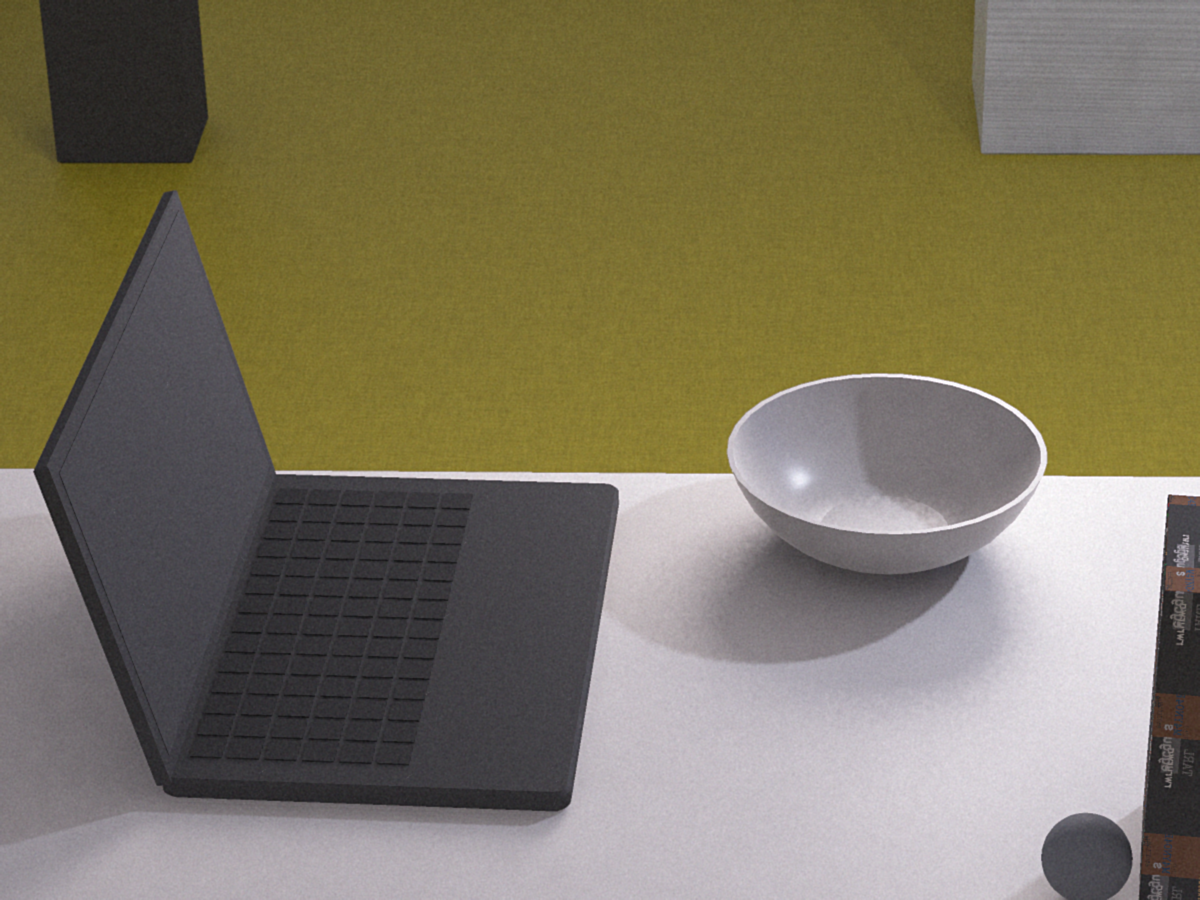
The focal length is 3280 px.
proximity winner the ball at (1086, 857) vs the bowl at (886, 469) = the ball
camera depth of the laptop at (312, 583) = 1.78 m
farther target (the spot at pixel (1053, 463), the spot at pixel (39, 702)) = the spot at pixel (1053, 463)
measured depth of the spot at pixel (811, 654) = 1.74 m
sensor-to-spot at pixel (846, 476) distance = 1.88 m
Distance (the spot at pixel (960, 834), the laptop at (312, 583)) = 0.40 m
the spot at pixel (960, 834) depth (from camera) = 1.60 m
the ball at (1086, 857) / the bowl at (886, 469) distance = 0.40 m
